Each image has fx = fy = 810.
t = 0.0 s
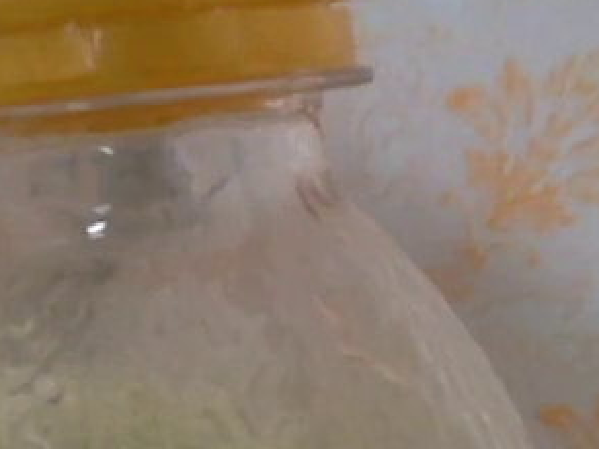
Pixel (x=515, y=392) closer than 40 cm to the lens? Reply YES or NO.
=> YES.
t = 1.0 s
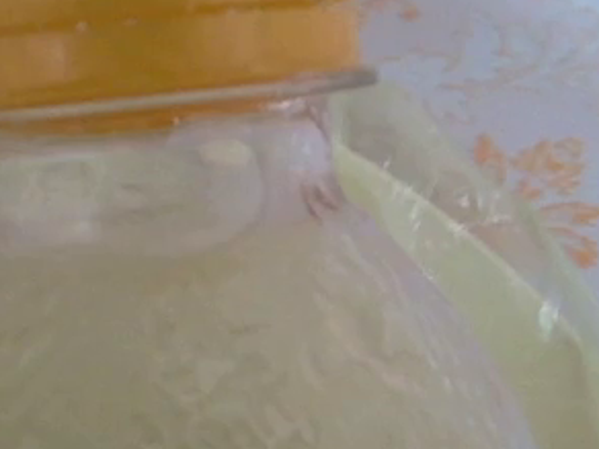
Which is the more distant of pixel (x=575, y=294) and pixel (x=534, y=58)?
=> Pixel (x=575, y=294).
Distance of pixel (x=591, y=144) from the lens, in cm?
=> 23.4 cm.
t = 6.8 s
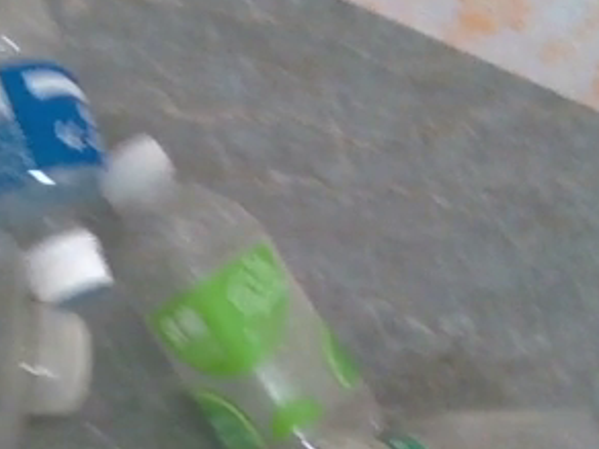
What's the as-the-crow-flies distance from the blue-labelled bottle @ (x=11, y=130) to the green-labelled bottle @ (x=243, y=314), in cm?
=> 11.4 cm.
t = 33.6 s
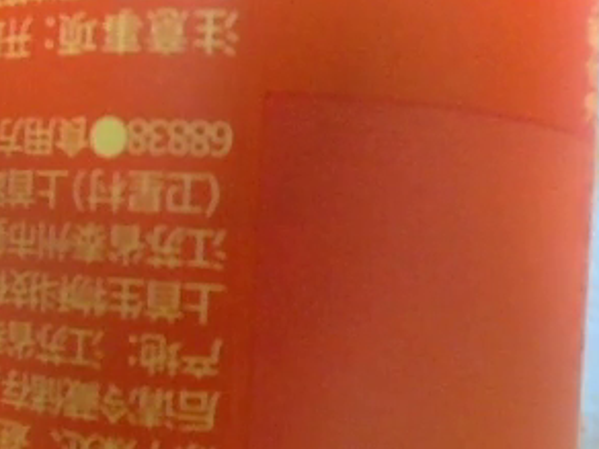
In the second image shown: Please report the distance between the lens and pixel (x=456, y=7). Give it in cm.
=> 22.4 cm.
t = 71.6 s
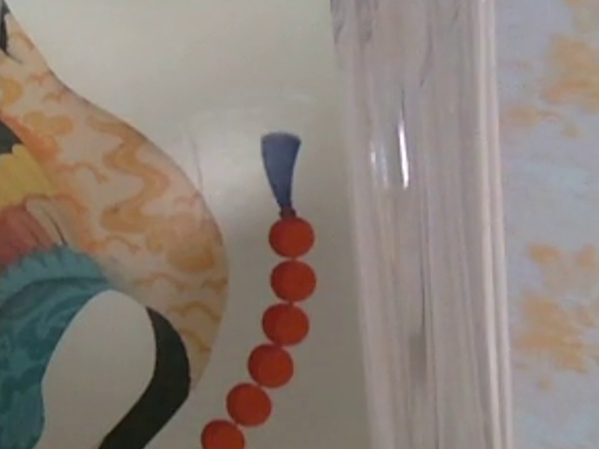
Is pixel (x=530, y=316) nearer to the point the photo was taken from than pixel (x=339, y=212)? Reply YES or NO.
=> NO.
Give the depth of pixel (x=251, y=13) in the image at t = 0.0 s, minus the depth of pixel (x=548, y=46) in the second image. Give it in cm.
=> -15.0 cm.
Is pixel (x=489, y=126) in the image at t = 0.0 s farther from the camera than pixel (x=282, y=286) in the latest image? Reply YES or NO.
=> YES.
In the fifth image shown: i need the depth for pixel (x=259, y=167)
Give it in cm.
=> 7.9 cm.
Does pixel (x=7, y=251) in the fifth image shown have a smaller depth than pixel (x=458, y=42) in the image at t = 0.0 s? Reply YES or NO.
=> YES.
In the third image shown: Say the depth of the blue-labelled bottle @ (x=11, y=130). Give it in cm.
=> 29.0 cm.
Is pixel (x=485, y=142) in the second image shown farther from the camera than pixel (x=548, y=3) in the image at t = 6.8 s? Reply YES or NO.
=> NO.
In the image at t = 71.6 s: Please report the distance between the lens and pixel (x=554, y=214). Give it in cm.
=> 30.9 cm.
